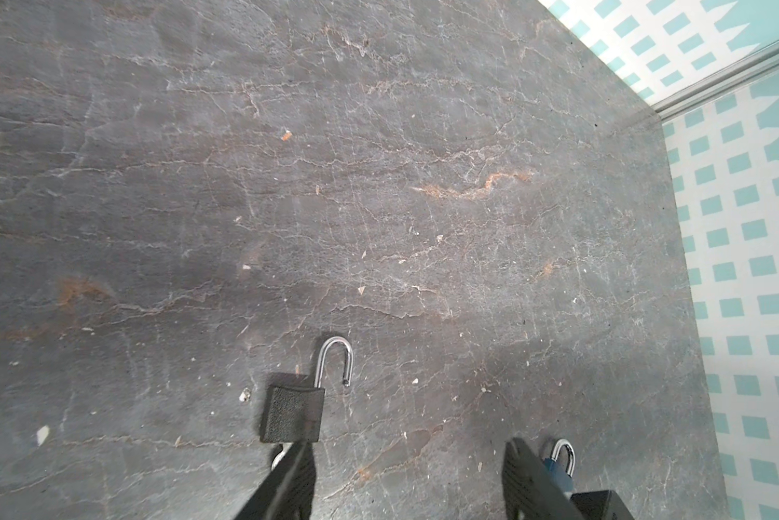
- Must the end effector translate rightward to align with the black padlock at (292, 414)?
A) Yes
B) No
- B
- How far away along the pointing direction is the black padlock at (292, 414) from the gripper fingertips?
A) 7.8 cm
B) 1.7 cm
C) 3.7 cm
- A
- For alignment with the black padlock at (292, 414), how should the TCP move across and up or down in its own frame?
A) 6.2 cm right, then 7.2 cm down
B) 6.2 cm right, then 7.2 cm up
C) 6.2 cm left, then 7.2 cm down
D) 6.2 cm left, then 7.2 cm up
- C
